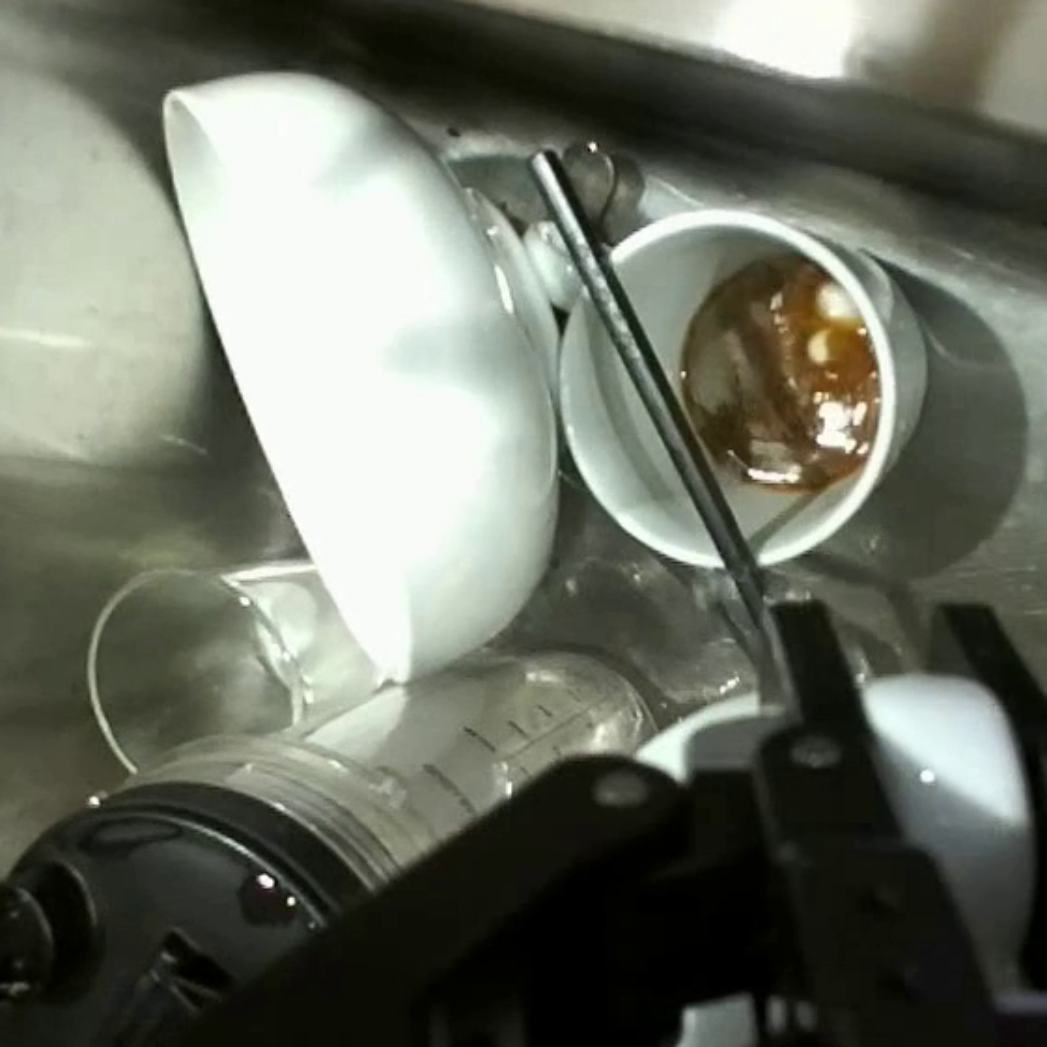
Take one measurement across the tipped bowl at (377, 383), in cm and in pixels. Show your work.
Physical size ≈ 14.2 cm
Edges: (283, 72), (505, 627)
Apparent size = √((505 − 283)² + (627 − 72)²) = 598 px
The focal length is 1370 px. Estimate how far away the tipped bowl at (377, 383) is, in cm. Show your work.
Distance from the camera = focal length × physical size ÷ apparent size = 1370 × 14.2 ÷ 598 = 32.5 cm
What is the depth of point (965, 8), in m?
0.19
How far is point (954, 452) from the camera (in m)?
0.39
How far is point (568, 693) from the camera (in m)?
0.40
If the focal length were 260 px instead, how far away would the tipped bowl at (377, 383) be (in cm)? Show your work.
Distance from the camera = focal length × physical size ÷ apparent size = 260 × 14.2 ÷ 598 = 6.2 cm
